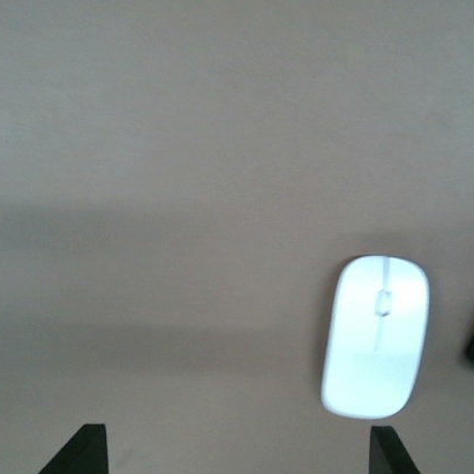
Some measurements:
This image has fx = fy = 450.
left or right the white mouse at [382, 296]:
Right.
